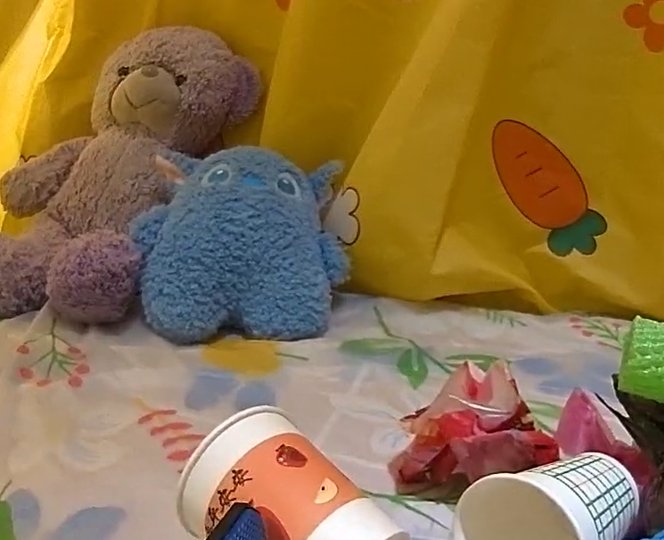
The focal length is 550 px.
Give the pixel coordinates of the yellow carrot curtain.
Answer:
(573, 58)

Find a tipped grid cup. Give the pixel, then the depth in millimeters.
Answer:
[541,527], 186 millimeters

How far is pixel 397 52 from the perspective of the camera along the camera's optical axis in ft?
1.68

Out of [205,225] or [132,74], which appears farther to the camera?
[132,74]

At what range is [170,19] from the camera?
0.59 meters

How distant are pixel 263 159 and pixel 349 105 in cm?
10.5

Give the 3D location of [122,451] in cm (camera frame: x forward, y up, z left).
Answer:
(29.0, -9.7, 12.8)

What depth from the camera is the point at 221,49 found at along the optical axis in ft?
1.86

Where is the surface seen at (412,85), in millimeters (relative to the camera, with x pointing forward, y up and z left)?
(451, 161, -62)

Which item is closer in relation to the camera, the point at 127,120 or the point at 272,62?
the point at 127,120

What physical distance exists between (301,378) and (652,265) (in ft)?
1.22

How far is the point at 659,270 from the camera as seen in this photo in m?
0.48

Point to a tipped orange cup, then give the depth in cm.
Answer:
(298,515), 18.1 cm

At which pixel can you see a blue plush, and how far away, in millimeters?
(242, 246), 445 millimeters

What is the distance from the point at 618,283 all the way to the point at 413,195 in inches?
9.63

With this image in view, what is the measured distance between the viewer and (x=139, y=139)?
548 millimetres

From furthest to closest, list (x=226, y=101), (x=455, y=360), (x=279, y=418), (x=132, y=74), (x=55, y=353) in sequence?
(x=226, y=101) > (x=132, y=74) > (x=455, y=360) > (x=55, y=353) > (x=279, y=418)

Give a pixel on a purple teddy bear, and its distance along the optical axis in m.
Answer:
(110, 167), 0.536 m

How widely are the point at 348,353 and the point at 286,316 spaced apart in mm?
59

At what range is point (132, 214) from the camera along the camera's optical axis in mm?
539

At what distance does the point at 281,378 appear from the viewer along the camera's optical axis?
38.9 centimetres

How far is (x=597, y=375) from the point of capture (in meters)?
0.42
